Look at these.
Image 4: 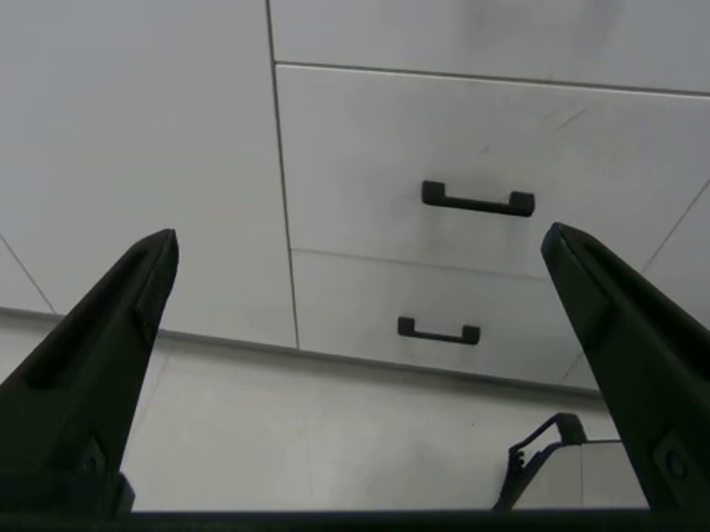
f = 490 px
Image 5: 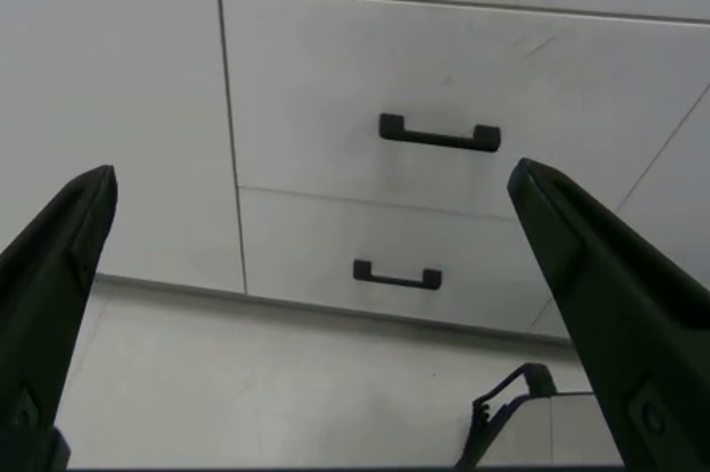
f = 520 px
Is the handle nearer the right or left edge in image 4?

right

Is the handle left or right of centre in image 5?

right

